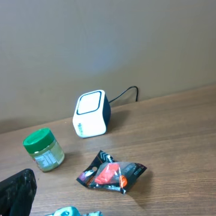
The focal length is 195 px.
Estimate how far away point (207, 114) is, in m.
0.455
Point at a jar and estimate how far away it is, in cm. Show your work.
Location: (45, 149)
Edge pixels: (33, 132), (56, 167)
Apparent size = √((56 − 33)² + (167 − 132)²) = 42 px
Physical size ≈ 9.7 cm
Depth = focal length × physical size / apparent size = 195 × 9.7 / 42 = 45.0 cm
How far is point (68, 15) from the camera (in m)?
0.557
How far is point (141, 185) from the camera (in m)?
0.332
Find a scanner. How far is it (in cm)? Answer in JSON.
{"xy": [91, 114], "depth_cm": 51.5}
